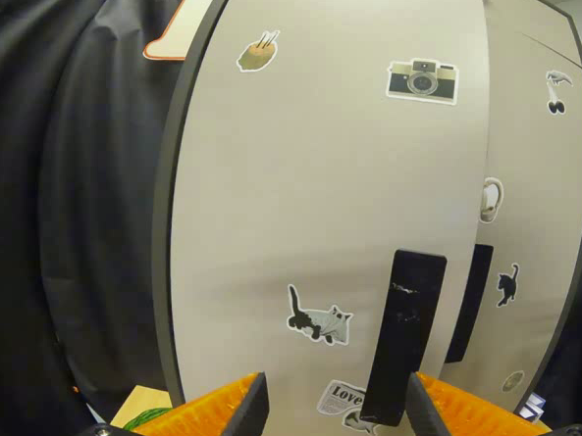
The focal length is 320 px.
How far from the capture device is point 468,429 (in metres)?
0.072

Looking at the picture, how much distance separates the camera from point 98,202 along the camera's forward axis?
1.985 ft

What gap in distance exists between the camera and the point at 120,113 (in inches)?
23.39

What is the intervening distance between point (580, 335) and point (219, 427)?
971 mm

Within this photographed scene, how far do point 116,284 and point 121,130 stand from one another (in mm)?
387

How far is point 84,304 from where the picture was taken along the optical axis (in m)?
0.601

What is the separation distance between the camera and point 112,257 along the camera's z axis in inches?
24.64

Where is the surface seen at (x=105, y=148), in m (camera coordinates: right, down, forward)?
(-0.417, -0.180, 0.597)

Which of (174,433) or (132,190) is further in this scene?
(132,190)

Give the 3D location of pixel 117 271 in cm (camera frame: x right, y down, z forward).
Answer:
(-40.3, 12.9, 63.2)

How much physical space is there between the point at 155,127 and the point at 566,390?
129.4 cm

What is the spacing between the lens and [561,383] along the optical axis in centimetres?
50.4

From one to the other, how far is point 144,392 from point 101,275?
0.383m

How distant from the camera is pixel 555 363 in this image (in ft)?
1.826

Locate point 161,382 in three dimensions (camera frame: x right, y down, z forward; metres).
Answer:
(-0.368, 0.481, 0.681)

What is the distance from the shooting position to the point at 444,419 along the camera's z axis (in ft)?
0.271

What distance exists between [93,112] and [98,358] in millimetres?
663

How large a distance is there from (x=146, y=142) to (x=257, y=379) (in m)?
0.628

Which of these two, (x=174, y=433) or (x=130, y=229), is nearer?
(x=174, y=433)

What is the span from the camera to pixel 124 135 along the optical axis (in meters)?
0.603
